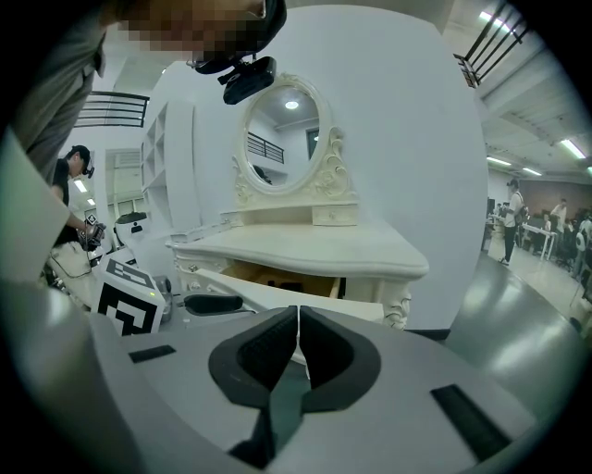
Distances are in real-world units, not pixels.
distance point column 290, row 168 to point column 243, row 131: 16 inches
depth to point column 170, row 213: 33 inches
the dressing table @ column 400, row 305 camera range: 9 inches
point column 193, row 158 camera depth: 36 inches
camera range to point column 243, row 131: 27 inches
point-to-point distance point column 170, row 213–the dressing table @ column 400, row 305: 54 inches
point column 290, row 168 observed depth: 27 inches
